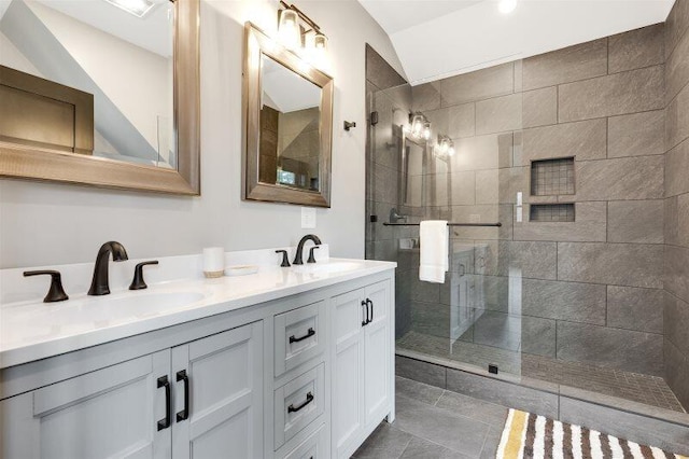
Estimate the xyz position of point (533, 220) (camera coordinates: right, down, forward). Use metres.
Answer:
(1.54, -0.07, 2.62)

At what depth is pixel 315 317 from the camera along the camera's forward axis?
1.20 metres

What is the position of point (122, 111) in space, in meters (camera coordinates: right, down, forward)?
(-0.75, -0.40, 1.09)

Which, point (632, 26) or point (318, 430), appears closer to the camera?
point (318, 430)

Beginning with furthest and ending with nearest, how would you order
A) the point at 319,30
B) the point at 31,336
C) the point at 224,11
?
the point at 319,30
the point at 224,11
the point at 31,336

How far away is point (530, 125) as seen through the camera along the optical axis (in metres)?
2.62

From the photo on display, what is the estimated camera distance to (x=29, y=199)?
0.91 meters

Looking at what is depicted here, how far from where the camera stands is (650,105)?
2234 mm

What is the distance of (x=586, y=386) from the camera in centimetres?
202

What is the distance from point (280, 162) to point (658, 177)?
2544 millimetres

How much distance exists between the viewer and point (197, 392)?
818 mm

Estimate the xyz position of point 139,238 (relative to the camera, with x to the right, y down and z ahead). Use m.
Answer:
(-0.73, 0.03, 1.14)

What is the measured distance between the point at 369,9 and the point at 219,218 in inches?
80.6

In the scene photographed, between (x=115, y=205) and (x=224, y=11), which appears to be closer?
(x=115, y=205)

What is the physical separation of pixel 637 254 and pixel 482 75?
1703mm

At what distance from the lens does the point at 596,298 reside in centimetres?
239

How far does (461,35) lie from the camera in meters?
2.57

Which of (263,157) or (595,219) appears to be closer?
(263,157)

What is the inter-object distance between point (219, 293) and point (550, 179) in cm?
265

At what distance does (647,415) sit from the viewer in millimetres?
1613

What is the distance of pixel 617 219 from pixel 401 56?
216 centimetres

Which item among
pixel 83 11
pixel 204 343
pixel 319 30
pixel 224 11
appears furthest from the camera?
pixel 319 30

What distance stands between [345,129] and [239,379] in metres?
1.76
